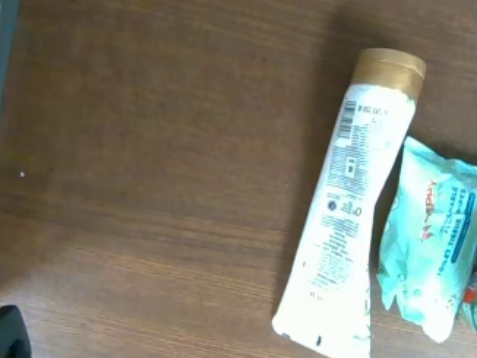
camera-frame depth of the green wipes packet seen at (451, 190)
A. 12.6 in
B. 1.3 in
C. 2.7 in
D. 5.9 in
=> A
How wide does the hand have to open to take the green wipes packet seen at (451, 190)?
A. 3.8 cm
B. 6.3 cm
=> B
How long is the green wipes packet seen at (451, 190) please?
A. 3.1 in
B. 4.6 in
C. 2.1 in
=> B
